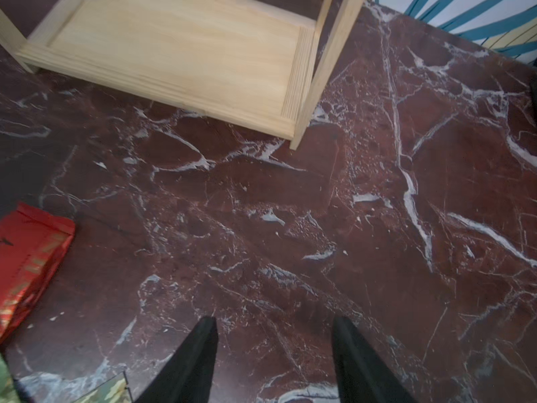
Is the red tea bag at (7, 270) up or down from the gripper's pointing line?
down
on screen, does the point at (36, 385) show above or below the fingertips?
below
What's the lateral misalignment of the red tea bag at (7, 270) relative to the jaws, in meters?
0.208 m to the left
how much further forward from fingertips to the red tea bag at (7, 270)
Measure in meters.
0.069 m
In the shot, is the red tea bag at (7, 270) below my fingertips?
no
